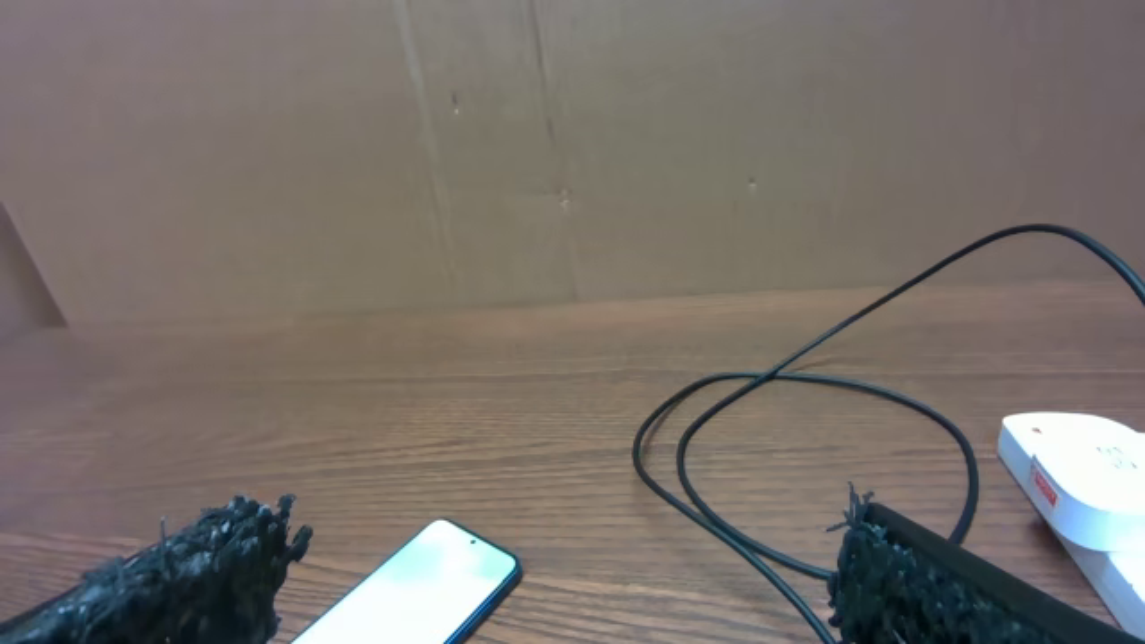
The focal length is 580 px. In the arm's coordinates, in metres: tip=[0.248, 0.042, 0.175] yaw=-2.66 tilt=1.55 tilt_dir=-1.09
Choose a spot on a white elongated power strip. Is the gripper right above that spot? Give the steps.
White elongated power strip: at (1070, 455)
Spot straight below the gripper: below the picture
Error right in the picture ≈ 0.233 m
Error up in the picture ≈ 0.163 m
Picture right, in the arm's axes = (cos(yaw), sin(yaw)) = (cos(-2.66), sin(-2.66)) = (-0.886, -0.463)
Picture up, in the arm's axes = (-sin(yaw), cos(yaw)) = (0.463, -0.886)
Move = error right * picture right + error up * picture up = 0.233 * (-0.886, -0.463) + 0.163 * (0.463, -0.886) = (-0.131, -0.252) m
New position = tip + move = (0.248, 0.042) + (-0.131, -0.252) = (0.117, -0.210) m
Distance to move = sqrt((-0.131)^2 + (-0.252)^2) = 0.284 m
Lined up (within 0.02 m)? 0.284 >= 0.02, so no
